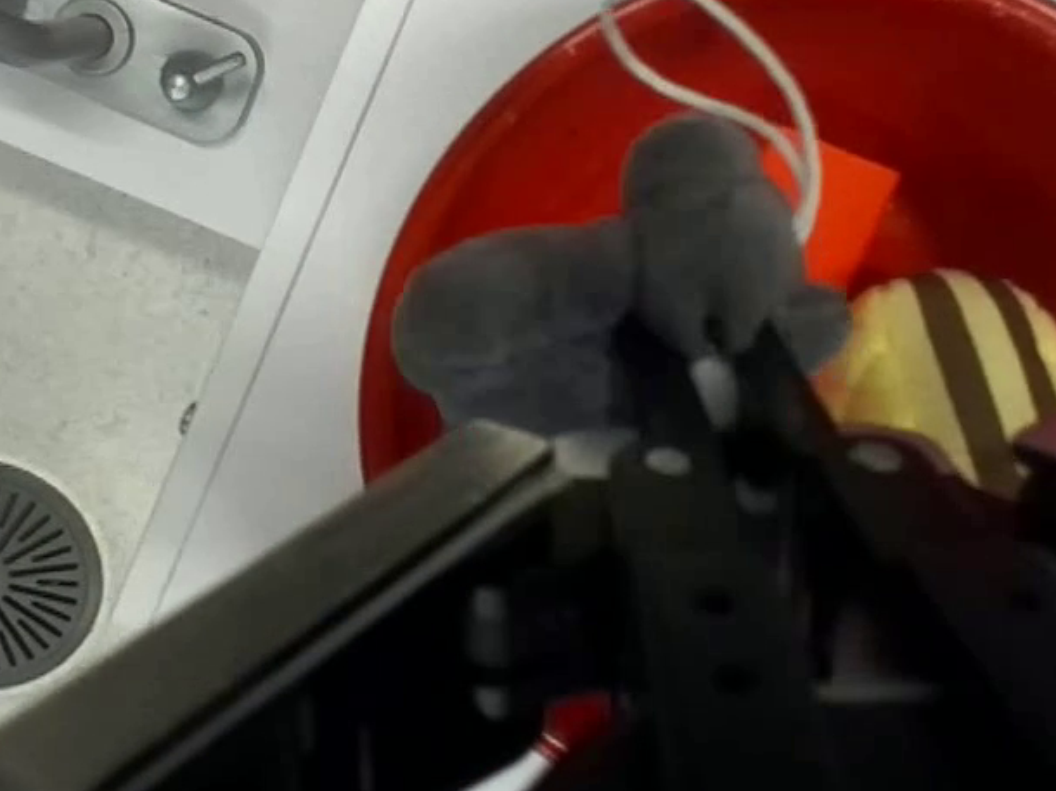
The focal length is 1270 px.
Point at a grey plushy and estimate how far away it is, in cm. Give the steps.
Position in the image: (513, 307)
Opposite edges: (443, 416), (791, 215)
Size in pixels = √((791 - 443)² + (416 - 215)²) = 402 px
True size ≈ 5.3 cm
Depth = focal length · true size / size in pixels = 1270 · 5.3 / 402 = 16.7 cm
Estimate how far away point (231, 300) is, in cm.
111.2
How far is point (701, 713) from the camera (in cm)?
8.5
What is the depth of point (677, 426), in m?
0.138
